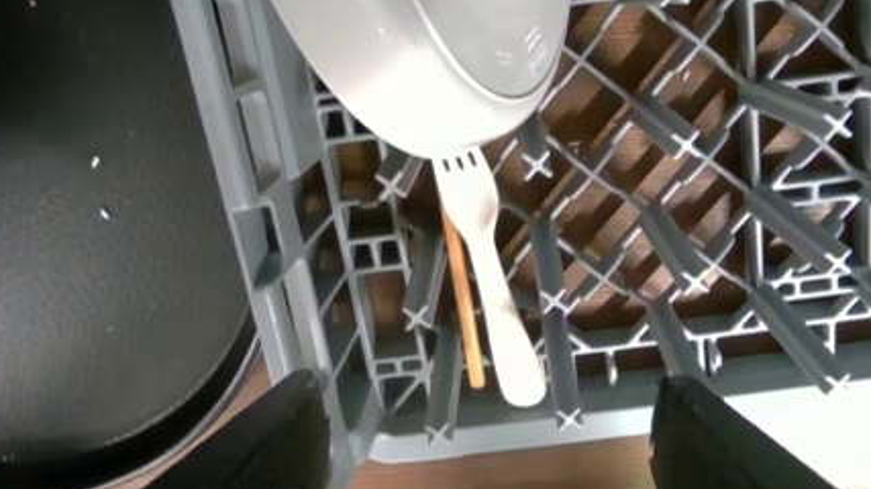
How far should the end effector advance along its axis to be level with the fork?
Approx. 7.6 inches.
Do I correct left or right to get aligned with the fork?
Left.
